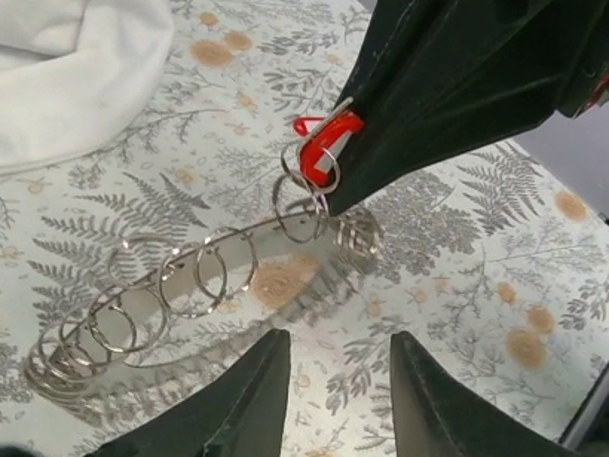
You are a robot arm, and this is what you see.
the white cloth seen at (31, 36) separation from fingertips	440 millimeters
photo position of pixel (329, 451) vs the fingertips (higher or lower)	lower
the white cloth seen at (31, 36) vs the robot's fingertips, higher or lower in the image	higher
